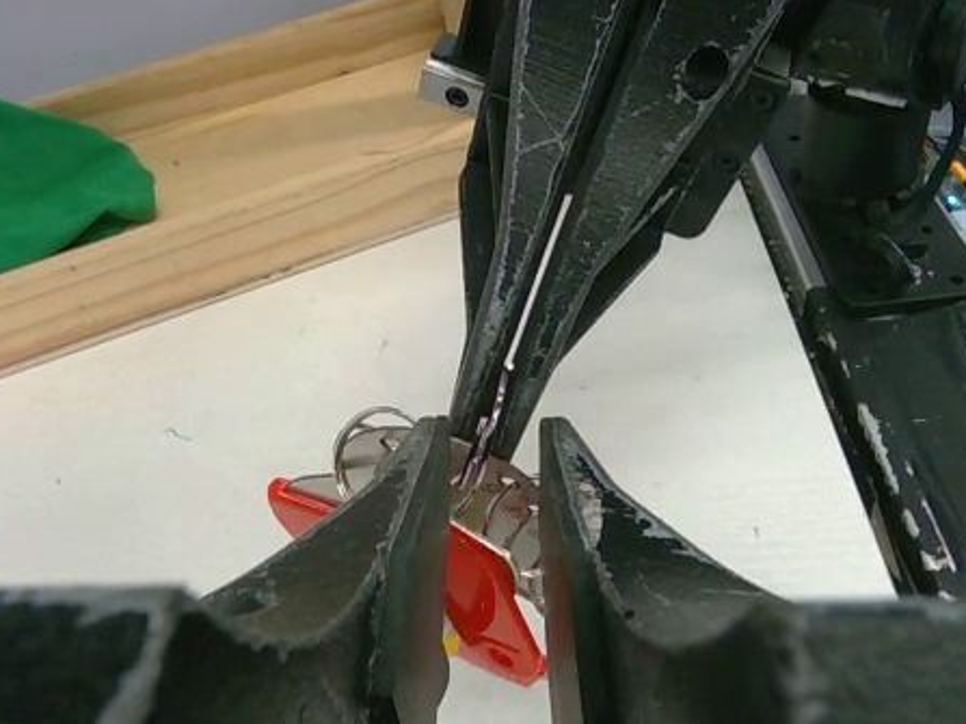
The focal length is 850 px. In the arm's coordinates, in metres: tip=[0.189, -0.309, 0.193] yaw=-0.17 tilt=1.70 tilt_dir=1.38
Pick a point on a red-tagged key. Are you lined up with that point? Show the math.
Red-tagged key: pixel (498, 606)
Going straight down, the gripper lands at: (494, 440)
Gap right in the image ≈ -0.005 m
Gap up in the image ≈ -0.013 m
Image right, in the arm's axes = (cos(yaw), sin(yaw)) = (cos(-0.17), sin(-0.17)) = (0.986, -0.169)
Image up, in the arm's axes = (-sin(yaw), cos(yaw)) = (0.169, 0.986)
Move = gap right × image right + gap up × image up = -0.005 × (0.986, -0.169) + (-0.013) × (0.169, 0.986) = (-0.007, -0.012) m
New position = tip + move = (0.189, -0.309) + (-0.007, -0.012) = (0.182, -0.321) m
Length of the move = √((-0.007)² + (-0.012)²) = 0.014 m
Lined up (within 0.02 m)? 0.014 < 0.02, so yes
